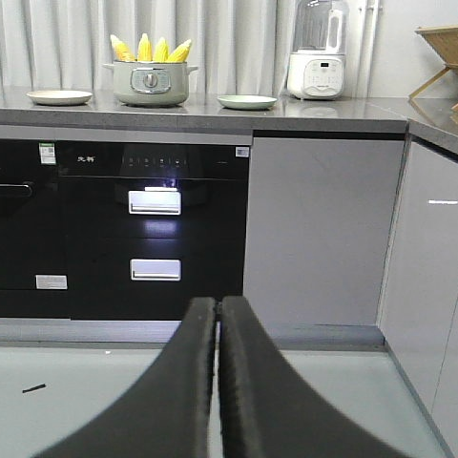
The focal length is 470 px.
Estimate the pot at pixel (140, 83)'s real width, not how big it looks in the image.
approximately 13 centimeters
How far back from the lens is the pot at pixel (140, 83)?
approximately 143 centimeters
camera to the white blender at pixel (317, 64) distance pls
approximately 173 centimeters
